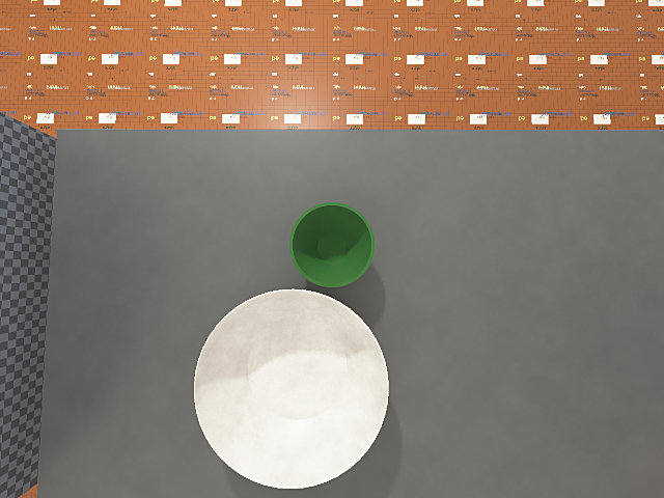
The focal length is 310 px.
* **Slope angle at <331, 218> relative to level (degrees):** 58
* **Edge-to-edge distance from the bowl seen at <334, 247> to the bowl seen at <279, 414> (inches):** 0.4
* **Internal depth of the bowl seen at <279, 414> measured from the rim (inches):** 3.0
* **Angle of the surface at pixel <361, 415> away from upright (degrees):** 35
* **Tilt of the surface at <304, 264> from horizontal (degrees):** 65
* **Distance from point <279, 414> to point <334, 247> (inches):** 10.7
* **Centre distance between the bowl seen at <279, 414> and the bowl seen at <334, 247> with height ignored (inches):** 7.7
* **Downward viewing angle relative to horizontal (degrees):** 87
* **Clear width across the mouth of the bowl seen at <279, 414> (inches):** 10.0
